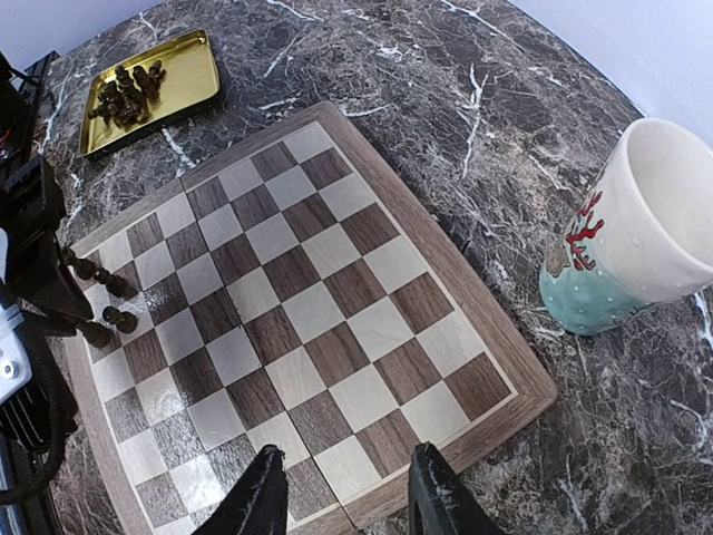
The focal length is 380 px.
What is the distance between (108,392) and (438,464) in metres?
0.236

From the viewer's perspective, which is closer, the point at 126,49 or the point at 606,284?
the point at 606,284

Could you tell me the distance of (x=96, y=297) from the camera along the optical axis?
250mm

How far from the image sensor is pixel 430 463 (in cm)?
8.1

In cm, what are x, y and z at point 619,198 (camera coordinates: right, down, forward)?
(12.7, -3.2, 14.4)

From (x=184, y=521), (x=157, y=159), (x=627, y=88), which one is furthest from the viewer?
(x=627, y=88)

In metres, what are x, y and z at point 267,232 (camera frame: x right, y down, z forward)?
(-0.054, -0.025, 0.260)

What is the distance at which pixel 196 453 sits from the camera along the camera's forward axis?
0.664 feet

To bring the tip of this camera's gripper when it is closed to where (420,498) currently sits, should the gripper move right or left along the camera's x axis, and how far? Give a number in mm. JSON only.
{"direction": "right", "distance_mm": 18}

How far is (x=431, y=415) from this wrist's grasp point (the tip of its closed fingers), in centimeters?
12.3

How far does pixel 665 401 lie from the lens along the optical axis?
21.2 cm

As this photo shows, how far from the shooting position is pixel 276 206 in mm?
268

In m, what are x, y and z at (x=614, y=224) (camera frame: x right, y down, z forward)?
(0.129, -0.021, 0.152)

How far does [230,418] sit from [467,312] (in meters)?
0.157

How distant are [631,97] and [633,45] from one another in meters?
0.070

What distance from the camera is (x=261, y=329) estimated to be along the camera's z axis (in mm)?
232

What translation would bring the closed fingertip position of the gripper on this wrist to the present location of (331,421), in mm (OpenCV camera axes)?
(-9, 35, 113)

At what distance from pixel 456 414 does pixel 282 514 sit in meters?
0.136

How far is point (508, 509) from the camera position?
198 millimetres

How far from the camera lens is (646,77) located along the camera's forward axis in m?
0.328

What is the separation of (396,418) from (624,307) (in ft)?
0.477

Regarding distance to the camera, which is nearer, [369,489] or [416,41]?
[369,489]

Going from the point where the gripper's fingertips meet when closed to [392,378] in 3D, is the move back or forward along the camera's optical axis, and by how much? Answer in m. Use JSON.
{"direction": "forward", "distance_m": 0.120}

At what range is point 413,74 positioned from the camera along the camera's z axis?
0.364 metres

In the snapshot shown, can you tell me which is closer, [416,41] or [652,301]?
[652,301]

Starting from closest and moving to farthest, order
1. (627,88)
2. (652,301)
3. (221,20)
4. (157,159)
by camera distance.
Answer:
(652,301) < (157,159) < (627,88) < (221,20)

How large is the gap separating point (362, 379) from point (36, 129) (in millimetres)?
549
